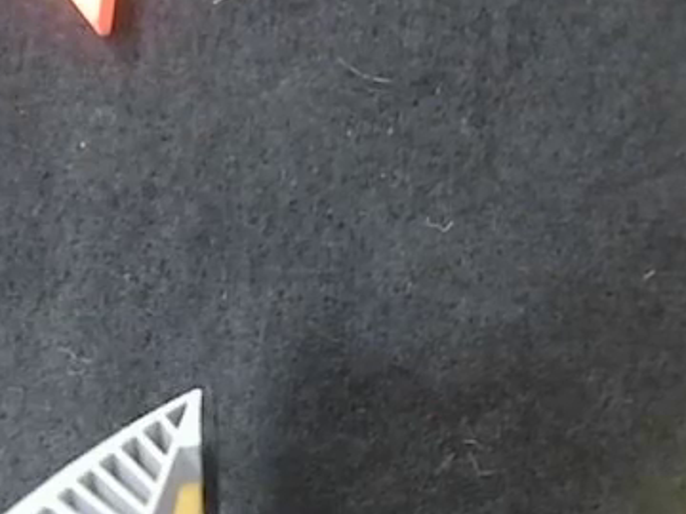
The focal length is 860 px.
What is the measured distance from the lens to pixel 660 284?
0.14m

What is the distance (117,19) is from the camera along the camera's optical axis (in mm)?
148

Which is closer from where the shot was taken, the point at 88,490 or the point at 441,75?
the point at 88,490

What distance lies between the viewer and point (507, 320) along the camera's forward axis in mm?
143

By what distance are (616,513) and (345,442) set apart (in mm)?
43

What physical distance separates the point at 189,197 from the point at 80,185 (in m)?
0.02

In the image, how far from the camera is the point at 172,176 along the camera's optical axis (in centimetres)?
14.5

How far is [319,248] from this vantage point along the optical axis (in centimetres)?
14.4

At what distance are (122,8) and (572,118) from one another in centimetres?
7.8

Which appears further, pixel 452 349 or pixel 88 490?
pixel 452 349

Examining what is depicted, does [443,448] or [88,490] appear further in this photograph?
[443,448]

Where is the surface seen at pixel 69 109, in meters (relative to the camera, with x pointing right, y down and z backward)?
(-0.047, -0.026, -0.147)

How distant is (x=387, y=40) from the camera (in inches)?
5.81

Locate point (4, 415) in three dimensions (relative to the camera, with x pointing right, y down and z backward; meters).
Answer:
(-0.057, 0.027, -0.141)

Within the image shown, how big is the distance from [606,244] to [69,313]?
0.09 meters

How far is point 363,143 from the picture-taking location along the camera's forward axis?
14.6 cm

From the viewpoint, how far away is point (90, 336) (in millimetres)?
143

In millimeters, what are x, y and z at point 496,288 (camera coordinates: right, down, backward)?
(25, 5, -143)

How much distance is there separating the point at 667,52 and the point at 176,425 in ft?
0.32

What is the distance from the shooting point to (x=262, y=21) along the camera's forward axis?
0.15 meters
